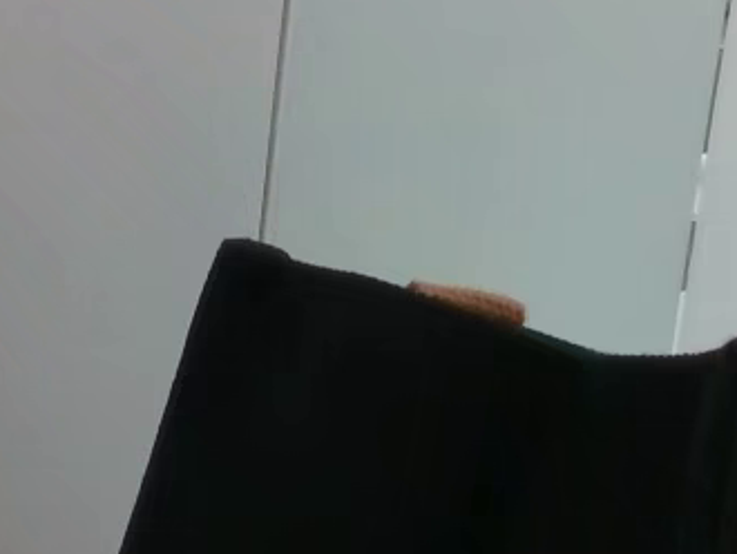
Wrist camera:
distance camera the pale panelled wall located at [508, 48]
Round it. (Use can't see it if it's out of view.)
67 cm
How far is the surface at [152, 159] from where the picture was taken? Round it.
49 cm
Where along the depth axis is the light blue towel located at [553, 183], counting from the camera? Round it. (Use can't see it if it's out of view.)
can't see it
Give the depth of the surface at [295, 206] relative to the camera. Round it.
56 cm
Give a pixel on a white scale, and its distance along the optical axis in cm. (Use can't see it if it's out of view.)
can't see it
